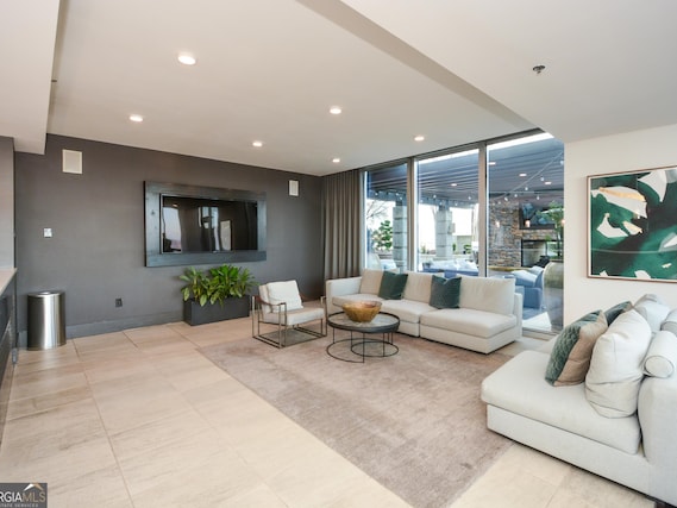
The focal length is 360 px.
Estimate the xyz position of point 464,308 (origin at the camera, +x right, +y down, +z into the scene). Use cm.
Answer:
(166, 72, 467)

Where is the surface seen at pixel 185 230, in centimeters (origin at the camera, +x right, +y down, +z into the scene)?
(-245, -38, 589)

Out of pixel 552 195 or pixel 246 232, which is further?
pixel 246 232

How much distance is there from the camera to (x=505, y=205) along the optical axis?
5090 millimetres

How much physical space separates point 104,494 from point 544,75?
366 cm

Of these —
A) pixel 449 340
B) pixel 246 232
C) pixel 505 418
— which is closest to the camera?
pixel 505 418

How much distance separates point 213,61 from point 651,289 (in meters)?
4.53

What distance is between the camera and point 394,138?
491cm

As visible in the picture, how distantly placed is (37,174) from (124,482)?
14.6 feet

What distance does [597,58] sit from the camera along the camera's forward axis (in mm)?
2186

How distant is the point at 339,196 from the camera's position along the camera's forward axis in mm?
7313

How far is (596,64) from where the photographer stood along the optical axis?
2.26 meters

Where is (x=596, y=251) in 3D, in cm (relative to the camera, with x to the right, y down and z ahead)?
(278, -3, 378)

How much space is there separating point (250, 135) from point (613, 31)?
3.93 metres

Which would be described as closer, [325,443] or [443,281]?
[325,443]

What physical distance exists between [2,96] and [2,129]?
1130 mm

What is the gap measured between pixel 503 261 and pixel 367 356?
8.41 feet

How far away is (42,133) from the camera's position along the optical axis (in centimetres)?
395

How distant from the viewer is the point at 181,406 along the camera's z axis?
294cm

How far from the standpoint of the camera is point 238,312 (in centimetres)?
610

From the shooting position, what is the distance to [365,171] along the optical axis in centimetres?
692

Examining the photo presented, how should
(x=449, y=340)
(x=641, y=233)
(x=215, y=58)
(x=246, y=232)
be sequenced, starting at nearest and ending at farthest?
(x=215, y=58)
(x=641, y=233)
(x=449, y=340)
(x=246, y=232)

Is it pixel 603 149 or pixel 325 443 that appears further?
pixel 603 149
